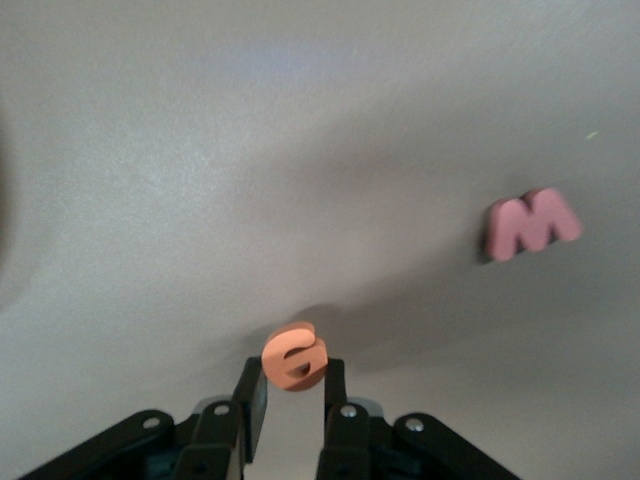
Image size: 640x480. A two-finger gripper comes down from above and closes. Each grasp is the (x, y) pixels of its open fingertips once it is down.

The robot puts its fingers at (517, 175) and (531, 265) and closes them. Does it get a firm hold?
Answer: Yes

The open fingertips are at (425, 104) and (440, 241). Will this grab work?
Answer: No

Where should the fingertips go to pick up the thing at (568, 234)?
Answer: [[513, 167], [537, 271]]

